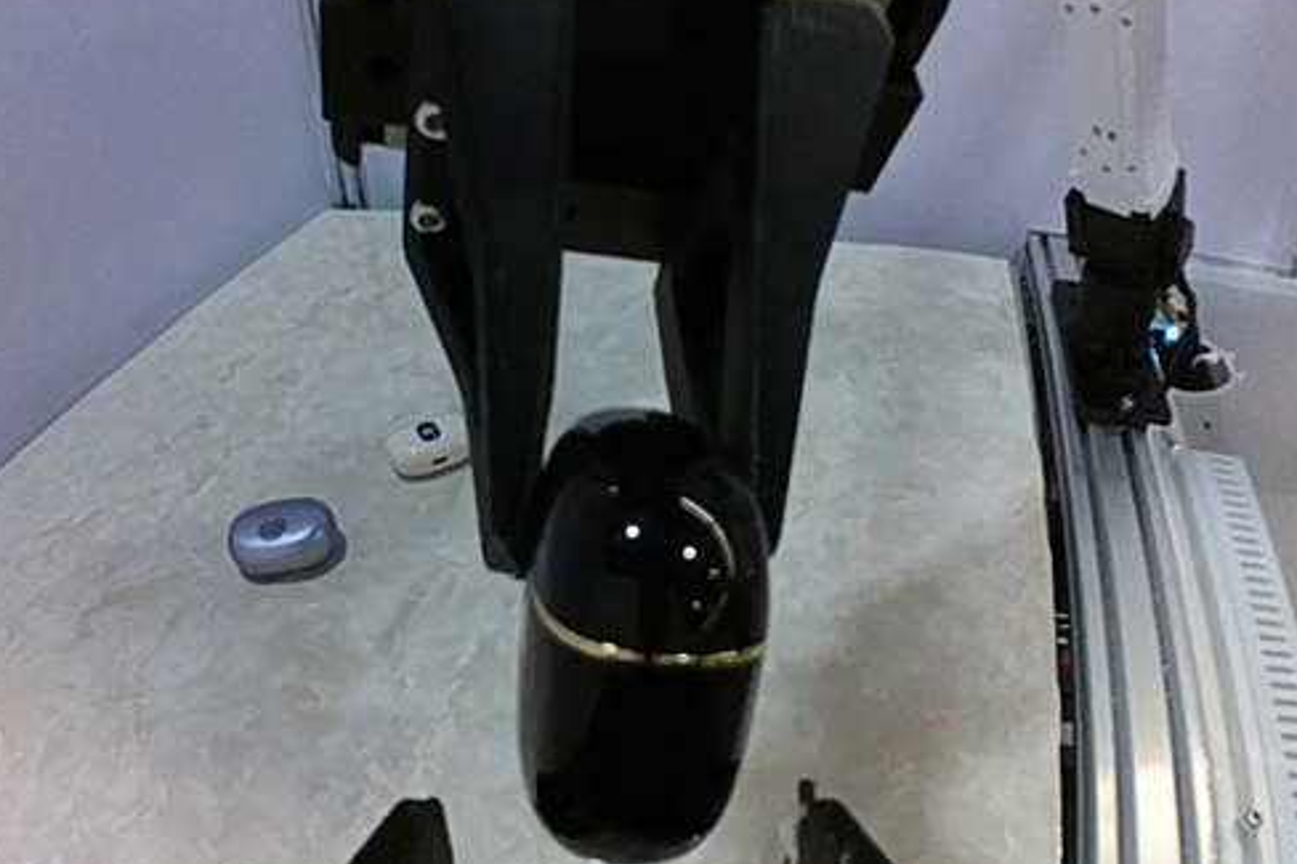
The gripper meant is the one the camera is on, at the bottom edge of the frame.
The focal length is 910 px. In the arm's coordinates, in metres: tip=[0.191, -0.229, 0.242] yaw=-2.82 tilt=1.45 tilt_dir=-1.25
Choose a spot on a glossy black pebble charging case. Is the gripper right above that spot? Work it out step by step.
Glossy black pebble charging case: at (649, 578)
Going straight down, the gripper lands at: (617, 846)
Error right in the image: about 0.005 m
Error up in the image: about 0.005 m
Image right, in the arm's axes = (cos(yaw), sin(yaw)) = (cos(-2.82), sin(-2.82)) = (-0.949, -0.316)
Image up, in the arm's axes = (-sin(yaw), cos(yaw)) = (0.316, -0.949)
Move = error right * image right + error up * image up = 0.005 * (-0.949, -0.316) + 0.005 * (0.316, -0.949) = (-0.003, -0.006) m
New position = tip + move = (0.191, -0.229) + (-0.003, -0.006) = (0.188, -0.235) m
Distance to move = sqrt((-0.003)^2 + (-0.006)^2) = 0.007 m
Lined up (within 0.02 m)? 0.007 < 0.02, so yes
